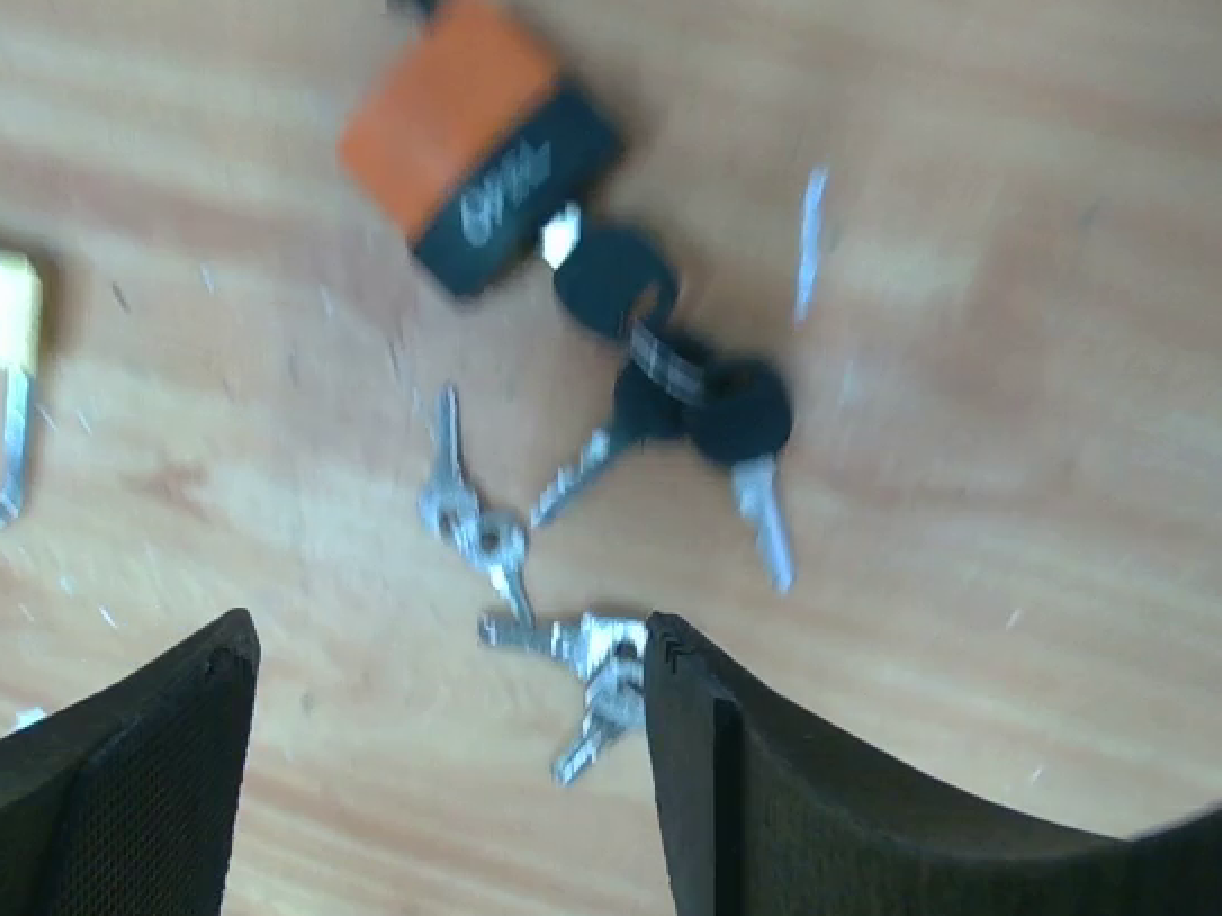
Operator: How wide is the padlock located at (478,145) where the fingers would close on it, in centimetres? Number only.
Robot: 4
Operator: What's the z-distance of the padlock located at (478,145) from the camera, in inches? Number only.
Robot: 7
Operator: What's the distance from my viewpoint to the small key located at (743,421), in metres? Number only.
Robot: 0.20
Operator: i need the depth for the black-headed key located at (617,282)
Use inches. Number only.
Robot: 7
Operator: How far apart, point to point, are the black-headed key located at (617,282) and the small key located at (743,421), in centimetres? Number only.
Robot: 4
